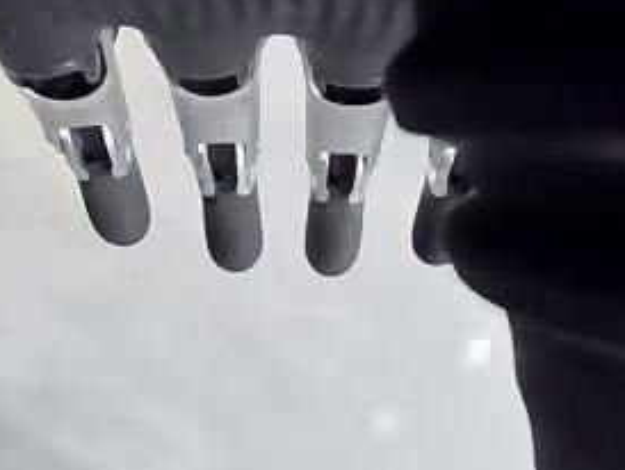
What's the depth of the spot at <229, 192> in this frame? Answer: Somewhere near 0.152 m.
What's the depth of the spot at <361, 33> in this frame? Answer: Somewhere near 0.079 m.
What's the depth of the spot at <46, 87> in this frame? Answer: Somewhere near 0.116 m.
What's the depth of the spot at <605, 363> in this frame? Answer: Somewhere near 0.058 m.
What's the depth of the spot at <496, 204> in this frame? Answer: Somewhere near 0.062 m.
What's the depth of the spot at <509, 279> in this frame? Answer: Somewhere near 0.060 m.
